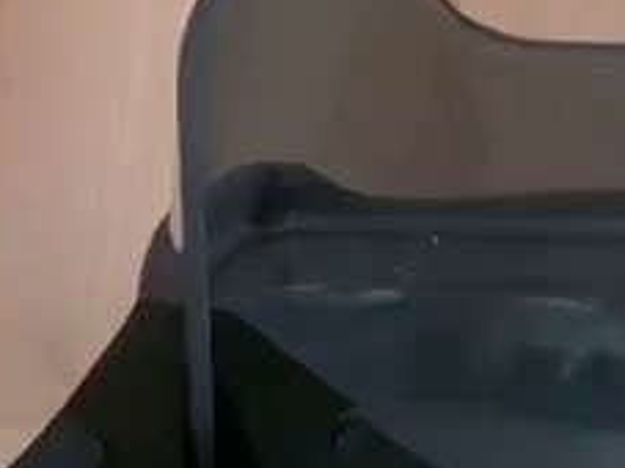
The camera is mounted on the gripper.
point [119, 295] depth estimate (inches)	9
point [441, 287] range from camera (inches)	9
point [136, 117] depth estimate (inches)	9
